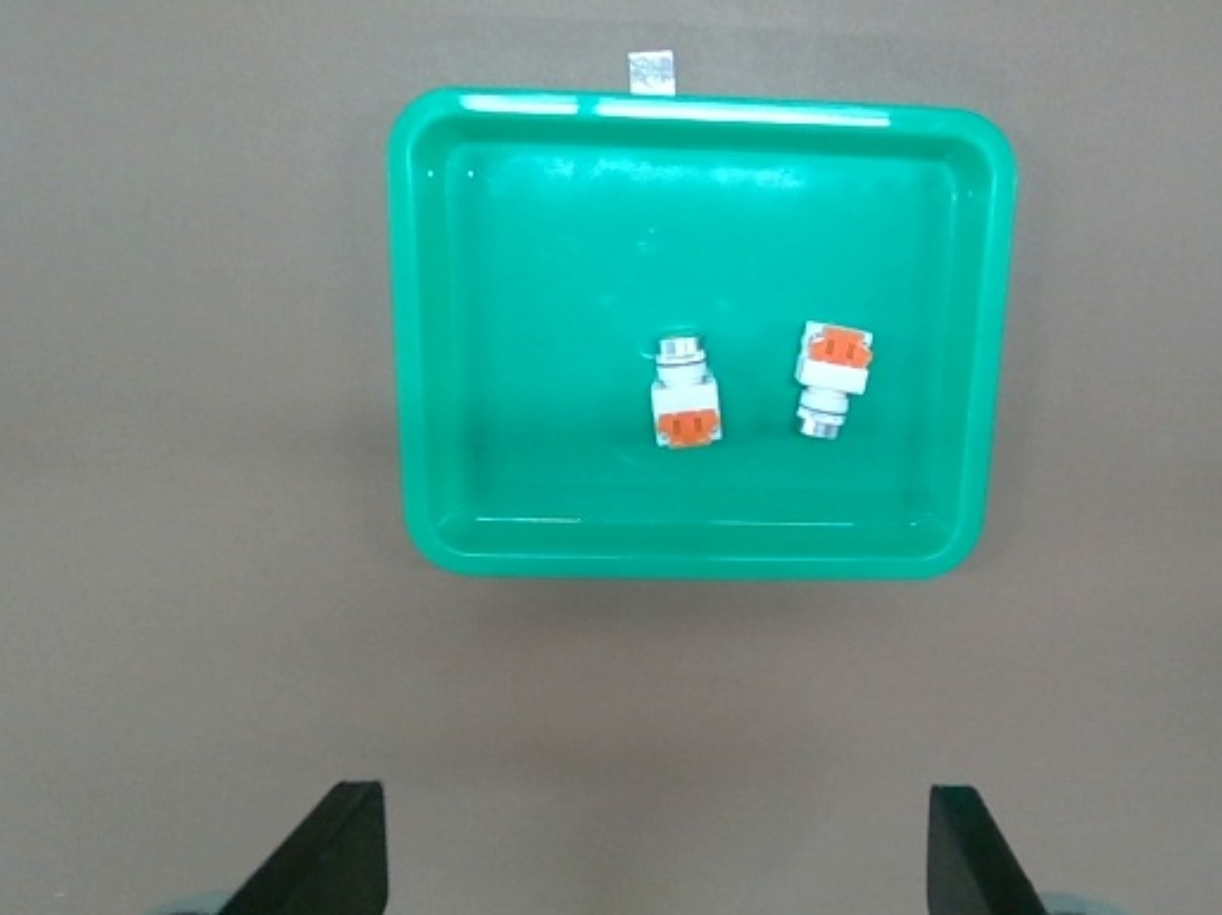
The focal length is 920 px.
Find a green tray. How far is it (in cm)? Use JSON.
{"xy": [571, 226], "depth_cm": 51.5}
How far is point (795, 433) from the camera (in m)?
0.55
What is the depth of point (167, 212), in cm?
50.0
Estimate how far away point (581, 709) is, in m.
0.59
